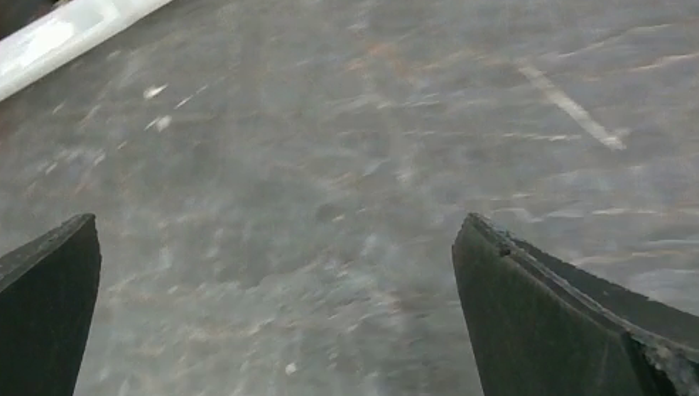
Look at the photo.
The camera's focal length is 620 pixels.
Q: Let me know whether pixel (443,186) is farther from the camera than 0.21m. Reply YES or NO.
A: YES
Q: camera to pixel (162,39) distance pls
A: roughly 0.376m
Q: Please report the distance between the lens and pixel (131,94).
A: roughly 0.360m
